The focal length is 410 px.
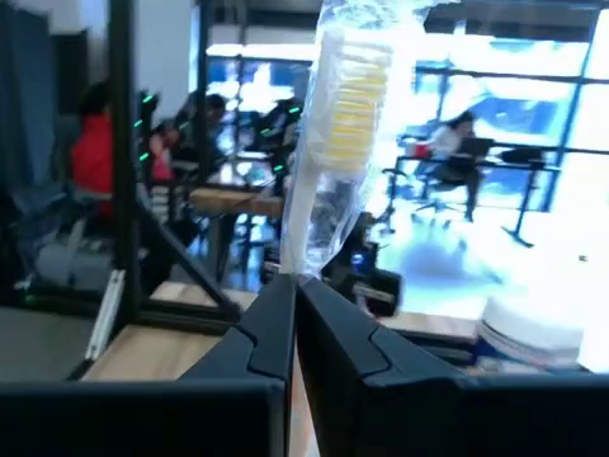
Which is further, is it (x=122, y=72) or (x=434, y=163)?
(x=434, y=163)

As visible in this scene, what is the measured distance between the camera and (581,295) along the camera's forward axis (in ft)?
9.810

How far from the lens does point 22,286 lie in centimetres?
72.7

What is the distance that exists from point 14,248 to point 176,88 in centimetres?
303.1

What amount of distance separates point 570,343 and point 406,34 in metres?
0.470

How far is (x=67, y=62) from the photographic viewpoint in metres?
3.092

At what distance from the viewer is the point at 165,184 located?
1.786 meters

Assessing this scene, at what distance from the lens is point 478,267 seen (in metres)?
3.292

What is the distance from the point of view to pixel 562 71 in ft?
12.964

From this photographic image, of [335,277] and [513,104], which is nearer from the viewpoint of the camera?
[335,277]

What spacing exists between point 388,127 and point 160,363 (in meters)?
0.631

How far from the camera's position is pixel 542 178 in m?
4.058

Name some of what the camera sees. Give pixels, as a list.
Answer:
- clear glossy wrapper [347,114]

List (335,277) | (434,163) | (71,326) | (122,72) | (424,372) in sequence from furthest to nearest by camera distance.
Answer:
(434,163)
(71,326)
(122,72)
(335,277)
(424,372)

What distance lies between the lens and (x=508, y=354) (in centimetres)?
48.1

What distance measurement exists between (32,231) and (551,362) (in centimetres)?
83.1

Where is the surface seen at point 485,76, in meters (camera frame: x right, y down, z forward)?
(1.668, -1.414, 4.000)

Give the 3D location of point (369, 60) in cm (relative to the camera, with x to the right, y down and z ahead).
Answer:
(1.5, -4.1, 10.1)
